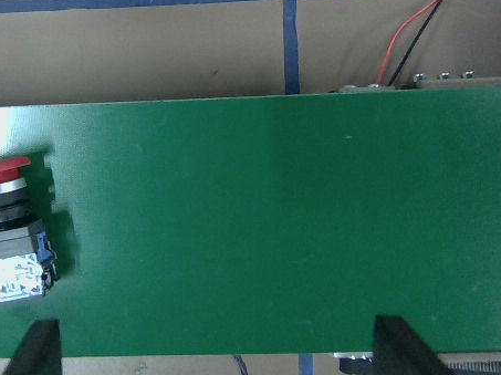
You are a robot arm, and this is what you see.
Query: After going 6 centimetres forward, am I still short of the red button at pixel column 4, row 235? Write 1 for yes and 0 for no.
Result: 1
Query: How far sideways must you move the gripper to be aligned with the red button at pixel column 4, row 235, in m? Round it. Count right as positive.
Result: -0.11
